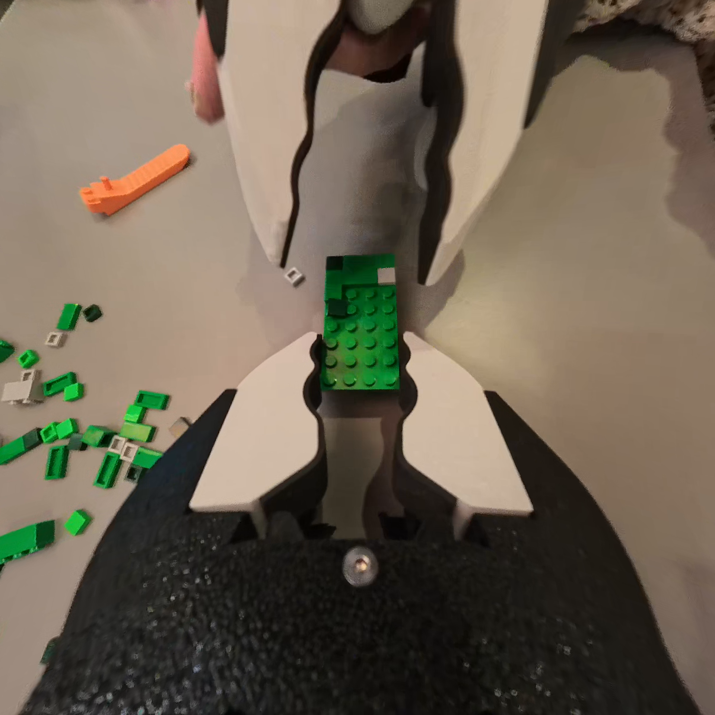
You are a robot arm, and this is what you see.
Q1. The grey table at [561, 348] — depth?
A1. The grey table at [561, 348] appears at a camera distance of 13.7 centimeters.

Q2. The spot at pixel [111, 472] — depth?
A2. The spot at pixel [111, 472] appears at a camera distance of 14.3 centimeters.

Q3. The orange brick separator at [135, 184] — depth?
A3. The orange brick separator at [135, 184] appears at a camera distance of 19.3 centimeters.

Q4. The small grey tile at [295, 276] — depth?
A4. The small grey tile at [295, 276] appears at a camera distance of 16.5 centimeters.

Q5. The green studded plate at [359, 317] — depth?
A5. The green studded plate at [359, 317] appears at a camera distance of 13.3 centimeters.

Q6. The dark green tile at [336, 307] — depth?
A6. The dark green tile at [336, 307] appears at a camera distance of 13.1 centimeters.

